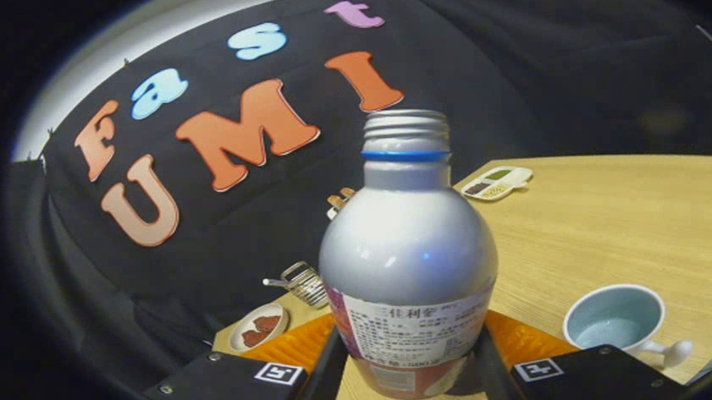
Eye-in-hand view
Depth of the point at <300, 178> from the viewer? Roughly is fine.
around 661 mm
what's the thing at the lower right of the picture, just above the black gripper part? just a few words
a cup with a handle
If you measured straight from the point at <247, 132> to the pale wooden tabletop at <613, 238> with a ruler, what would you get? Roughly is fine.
around 724 mm
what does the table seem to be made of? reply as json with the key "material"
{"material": "wood"}
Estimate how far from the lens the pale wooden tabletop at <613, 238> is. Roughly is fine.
around 205 mm
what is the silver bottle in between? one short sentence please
the silver bottle is between the two jaws of the gripper.
